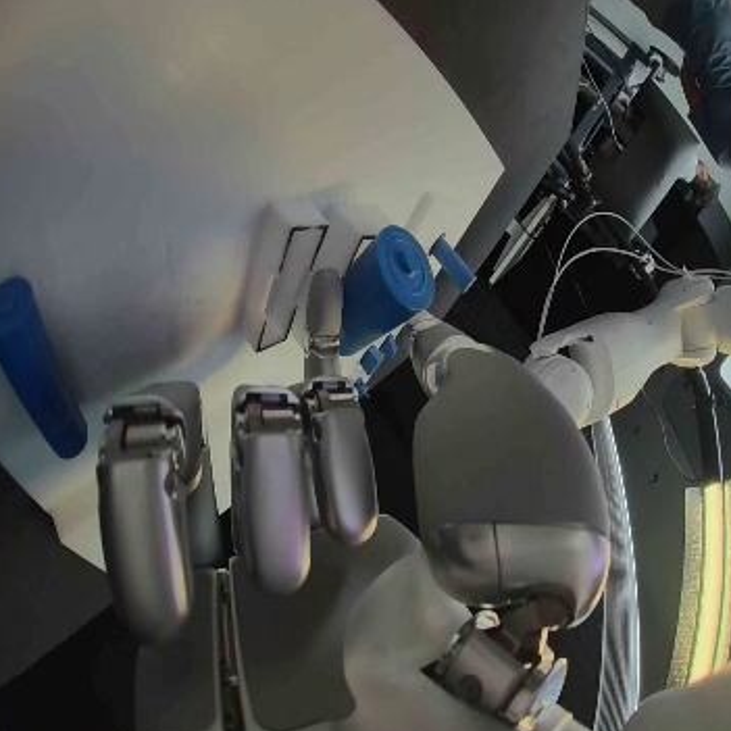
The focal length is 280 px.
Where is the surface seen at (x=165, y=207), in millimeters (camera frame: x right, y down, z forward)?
(-56, -35, 61)

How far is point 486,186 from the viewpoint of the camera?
0.820 feet

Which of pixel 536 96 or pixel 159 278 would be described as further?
pixel 536 96

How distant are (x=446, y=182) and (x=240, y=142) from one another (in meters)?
0.158

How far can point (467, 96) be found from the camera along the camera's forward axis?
0.130 meters

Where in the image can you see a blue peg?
(30, 365)

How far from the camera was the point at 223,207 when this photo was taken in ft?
0.251

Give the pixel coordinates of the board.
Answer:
(130,130)

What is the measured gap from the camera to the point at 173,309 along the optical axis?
0.085 m

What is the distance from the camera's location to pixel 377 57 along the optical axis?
3.03 inches

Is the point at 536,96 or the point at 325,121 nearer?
the point at 325,121

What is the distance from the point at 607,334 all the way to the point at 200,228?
434 mm

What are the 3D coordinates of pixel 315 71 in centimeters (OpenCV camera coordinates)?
(-1.6, -7.2, 6.7)

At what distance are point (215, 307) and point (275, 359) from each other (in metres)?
0.071

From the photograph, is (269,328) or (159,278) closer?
(159,278)

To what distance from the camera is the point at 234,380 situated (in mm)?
149

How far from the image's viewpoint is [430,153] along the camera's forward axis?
14.1 cm

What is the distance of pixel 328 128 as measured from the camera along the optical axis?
0.086 m

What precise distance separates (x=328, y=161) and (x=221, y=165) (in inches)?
1.70
